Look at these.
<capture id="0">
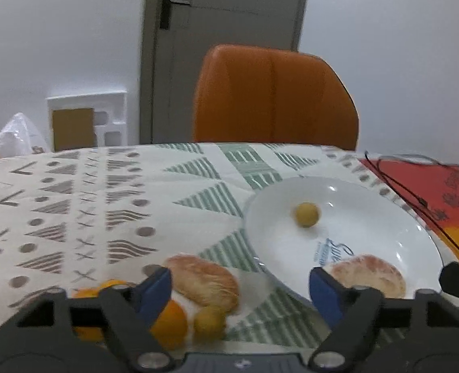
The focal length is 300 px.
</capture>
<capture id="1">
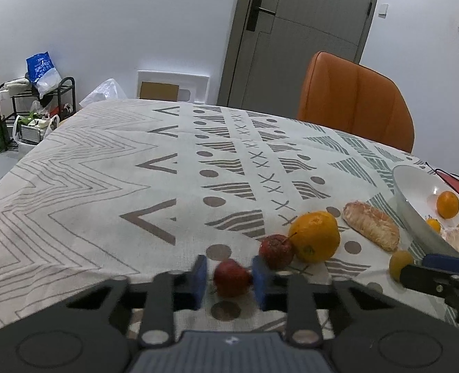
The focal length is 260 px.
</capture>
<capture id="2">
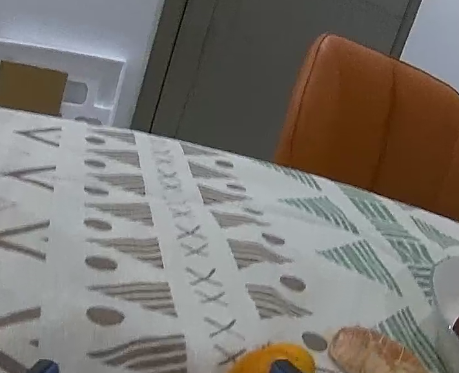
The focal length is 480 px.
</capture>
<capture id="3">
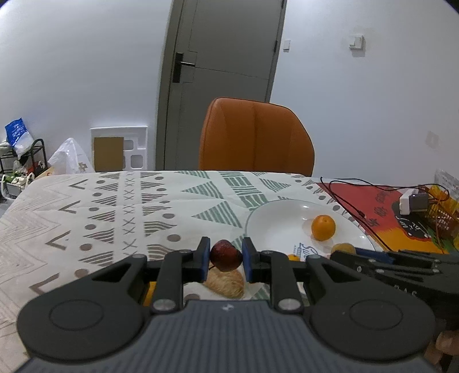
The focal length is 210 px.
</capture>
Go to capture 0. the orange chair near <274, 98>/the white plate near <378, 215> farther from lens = the orange chair
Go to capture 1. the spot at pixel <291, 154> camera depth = 318 mm
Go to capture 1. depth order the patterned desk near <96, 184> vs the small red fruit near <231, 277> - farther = the patterned desk
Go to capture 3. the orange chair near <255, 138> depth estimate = 770 mm
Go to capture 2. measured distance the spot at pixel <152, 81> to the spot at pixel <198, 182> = 1307 mm
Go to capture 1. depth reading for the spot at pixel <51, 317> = 55 mm
